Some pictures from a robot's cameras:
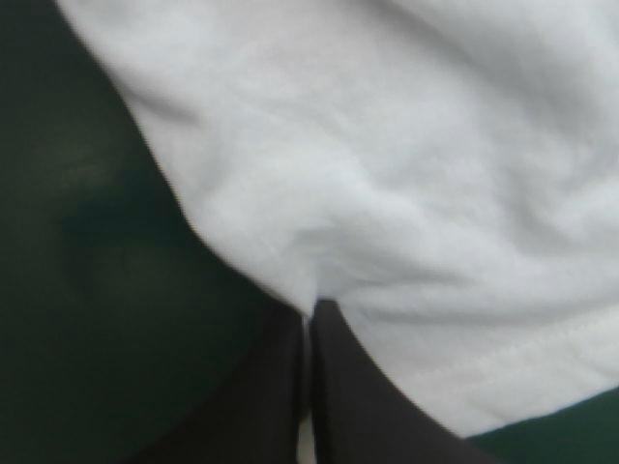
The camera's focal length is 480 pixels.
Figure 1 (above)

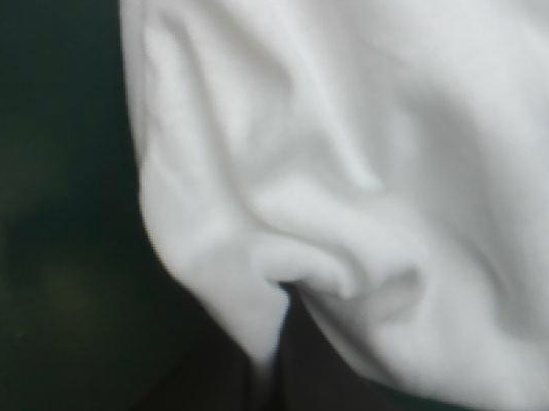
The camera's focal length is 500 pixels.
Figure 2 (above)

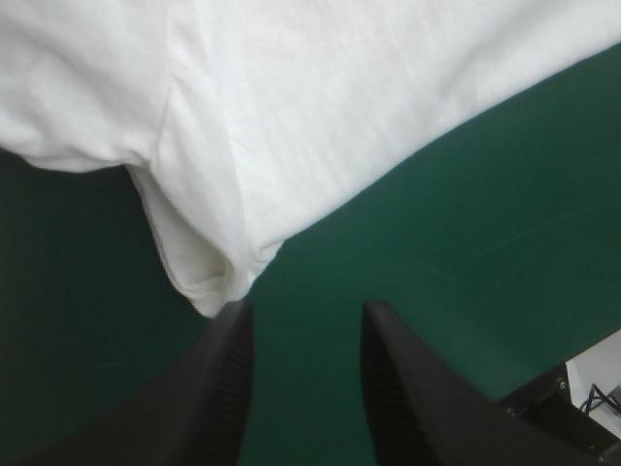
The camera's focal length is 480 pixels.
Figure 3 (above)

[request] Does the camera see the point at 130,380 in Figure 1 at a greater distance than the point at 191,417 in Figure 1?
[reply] Yes
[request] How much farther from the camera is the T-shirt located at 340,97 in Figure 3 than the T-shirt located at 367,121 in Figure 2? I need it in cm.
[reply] 6.3cm
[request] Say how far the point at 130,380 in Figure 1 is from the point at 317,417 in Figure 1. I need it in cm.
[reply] 4.2cm
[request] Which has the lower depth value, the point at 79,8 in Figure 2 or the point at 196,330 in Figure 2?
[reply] The point at 79,8 in Figure 2
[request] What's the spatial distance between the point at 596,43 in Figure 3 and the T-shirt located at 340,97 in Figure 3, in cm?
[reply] 12.8cm
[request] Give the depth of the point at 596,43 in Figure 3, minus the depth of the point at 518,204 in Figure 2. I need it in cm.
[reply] 9.8cm
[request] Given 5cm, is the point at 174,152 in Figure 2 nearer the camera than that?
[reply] No
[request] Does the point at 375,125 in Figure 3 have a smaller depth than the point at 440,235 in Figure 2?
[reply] No
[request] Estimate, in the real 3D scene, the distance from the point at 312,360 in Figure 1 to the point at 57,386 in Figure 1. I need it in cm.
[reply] 5.6cm
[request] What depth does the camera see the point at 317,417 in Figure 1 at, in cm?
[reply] 10.0cm
